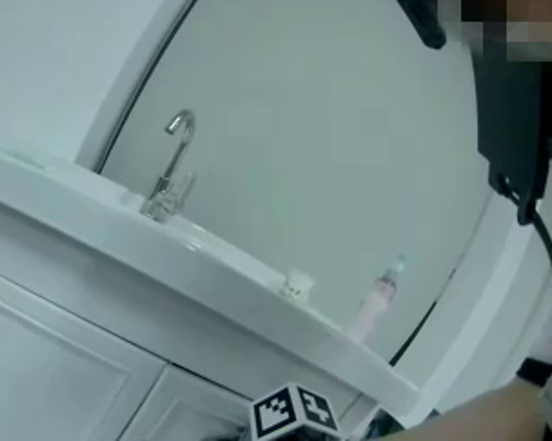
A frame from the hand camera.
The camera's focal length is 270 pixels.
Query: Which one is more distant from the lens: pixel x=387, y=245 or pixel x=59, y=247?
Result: pixel x=387, y=245
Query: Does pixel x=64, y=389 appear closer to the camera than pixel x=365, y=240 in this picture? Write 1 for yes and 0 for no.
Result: 1
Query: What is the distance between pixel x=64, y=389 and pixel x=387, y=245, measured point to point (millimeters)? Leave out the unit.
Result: 1229
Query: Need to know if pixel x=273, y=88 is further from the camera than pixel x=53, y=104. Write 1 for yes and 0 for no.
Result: 1
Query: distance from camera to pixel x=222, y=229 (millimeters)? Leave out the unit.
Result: 967
